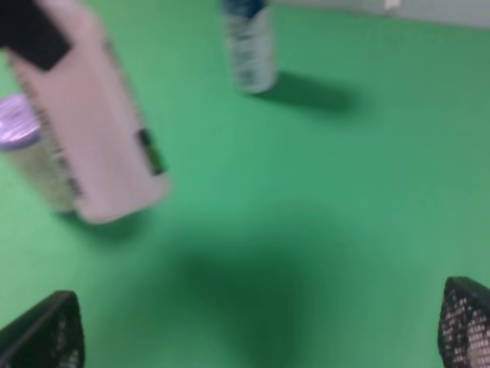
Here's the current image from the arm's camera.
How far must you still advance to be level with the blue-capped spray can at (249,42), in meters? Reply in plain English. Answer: Ignoring sideways offset, the blue-capped spray can at (249,42) is ahead of the fingertips along the gripper's axis by 0.375 m.
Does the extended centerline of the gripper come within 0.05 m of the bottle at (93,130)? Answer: No.
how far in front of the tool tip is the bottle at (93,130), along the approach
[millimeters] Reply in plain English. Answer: Along the gripper's pointing direction, the bottle at (93,130) lies ahead of the fingertips by 136 mm.
